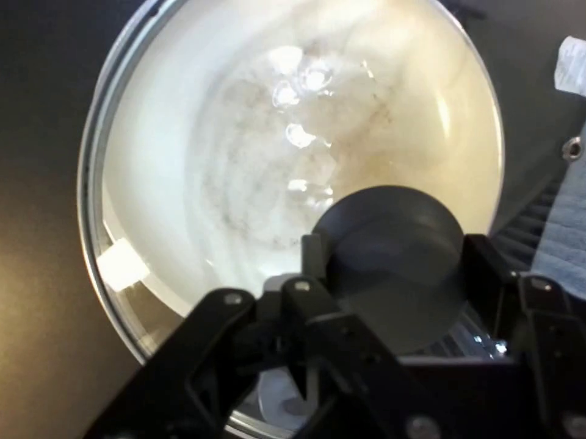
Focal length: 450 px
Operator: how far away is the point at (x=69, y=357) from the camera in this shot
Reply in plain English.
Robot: 43 cm.
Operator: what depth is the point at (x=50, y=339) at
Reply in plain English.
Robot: Approximately 43 cm.
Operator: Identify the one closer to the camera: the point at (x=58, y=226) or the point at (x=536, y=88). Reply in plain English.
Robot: I'd say the point at (x=536, y=88).
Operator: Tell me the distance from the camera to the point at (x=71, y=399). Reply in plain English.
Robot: About 45 cm from the camera.
